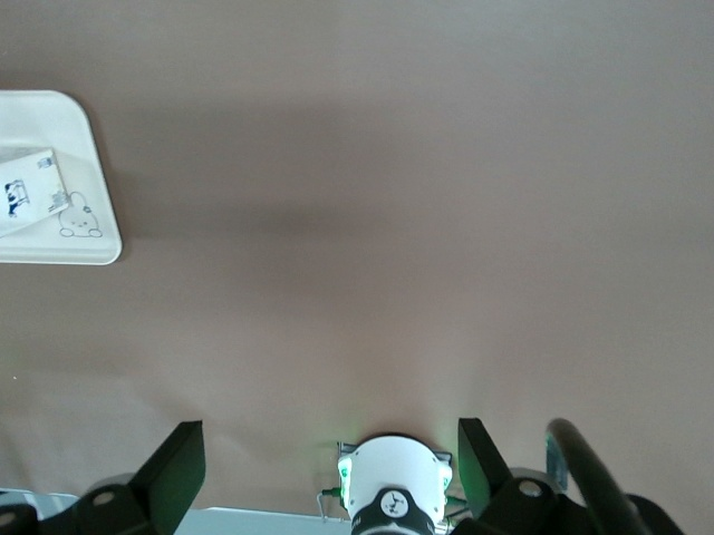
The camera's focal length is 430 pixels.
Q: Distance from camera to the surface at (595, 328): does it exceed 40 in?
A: no
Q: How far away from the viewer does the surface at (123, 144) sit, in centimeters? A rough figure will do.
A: 52 cm
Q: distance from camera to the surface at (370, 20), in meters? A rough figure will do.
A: 0.43 m
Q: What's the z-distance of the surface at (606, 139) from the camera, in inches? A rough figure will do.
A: 18 in
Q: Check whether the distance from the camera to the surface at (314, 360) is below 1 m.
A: yes
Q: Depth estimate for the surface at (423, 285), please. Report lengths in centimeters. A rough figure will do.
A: 56 cm
